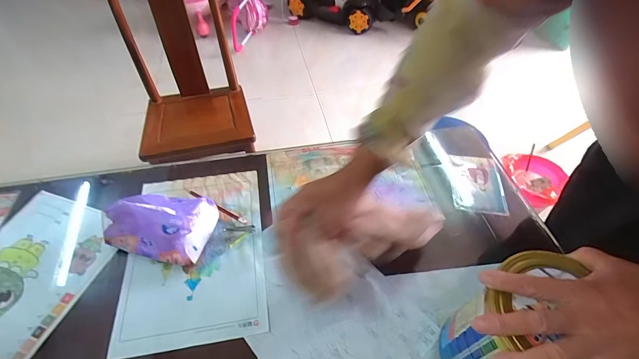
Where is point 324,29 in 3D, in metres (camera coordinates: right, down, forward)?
(0.030, -0.884, 1.928)

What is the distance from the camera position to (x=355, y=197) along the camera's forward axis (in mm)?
385

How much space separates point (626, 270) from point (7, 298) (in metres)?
0.74

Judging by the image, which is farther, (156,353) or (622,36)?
(156,353)

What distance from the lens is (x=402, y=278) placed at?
19.54 inches

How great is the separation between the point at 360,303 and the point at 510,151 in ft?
2.90

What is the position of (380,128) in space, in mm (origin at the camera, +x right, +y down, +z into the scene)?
(69, -57, 369)

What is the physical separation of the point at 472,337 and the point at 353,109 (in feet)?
5.32

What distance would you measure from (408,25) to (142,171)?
1.76m

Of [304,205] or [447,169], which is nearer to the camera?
[304,205]

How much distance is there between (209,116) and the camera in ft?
3.67

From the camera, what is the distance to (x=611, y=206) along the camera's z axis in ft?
1.39

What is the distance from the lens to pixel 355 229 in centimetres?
39.9

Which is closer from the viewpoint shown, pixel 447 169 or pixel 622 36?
pixel 622 36

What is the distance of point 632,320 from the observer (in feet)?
0.82

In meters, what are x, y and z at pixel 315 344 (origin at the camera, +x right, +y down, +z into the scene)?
(-0.005, 0.222, 0.443)

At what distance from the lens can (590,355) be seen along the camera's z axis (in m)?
0.25

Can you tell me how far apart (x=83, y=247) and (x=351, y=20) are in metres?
1.78

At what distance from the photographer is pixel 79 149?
145.6 cm

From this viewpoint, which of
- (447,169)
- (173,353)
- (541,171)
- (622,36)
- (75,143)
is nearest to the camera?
(622,36)

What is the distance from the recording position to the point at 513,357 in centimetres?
26.8

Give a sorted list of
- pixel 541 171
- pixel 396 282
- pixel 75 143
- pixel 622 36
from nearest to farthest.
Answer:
pixel 622 36, pixel 396 282, pixel 541 171, pixel 75 143

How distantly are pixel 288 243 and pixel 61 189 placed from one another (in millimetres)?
491
